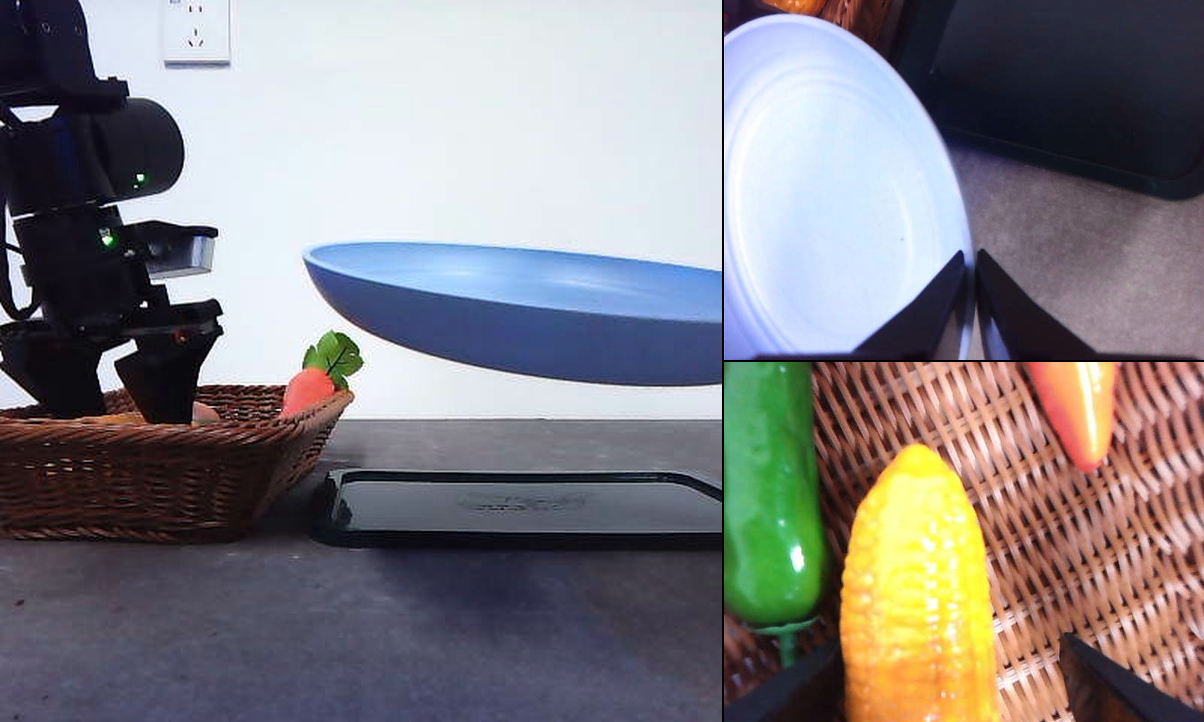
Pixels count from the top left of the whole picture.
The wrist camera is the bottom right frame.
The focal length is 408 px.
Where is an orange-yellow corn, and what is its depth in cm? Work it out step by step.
Pixel: (920, 628)
Edges: (840, 609), (990, 602)
Size in the image = √((990 - 840)² + (609 - 602)²) = 150 px
Physical size ≈ 3.8 cm
Depth = focal length × physical size / size in the image = 408 × 3.8 / 150 = 10.3 cm
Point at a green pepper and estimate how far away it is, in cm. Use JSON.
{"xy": [763, 484], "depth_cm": 11.3}
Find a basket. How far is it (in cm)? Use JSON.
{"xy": [1064, 556], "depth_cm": 14.6}
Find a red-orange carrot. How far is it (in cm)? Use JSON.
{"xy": [1075, 385], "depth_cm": 12.4}
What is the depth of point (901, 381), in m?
0.141
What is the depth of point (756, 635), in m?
0.133
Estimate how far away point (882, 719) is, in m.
0.095
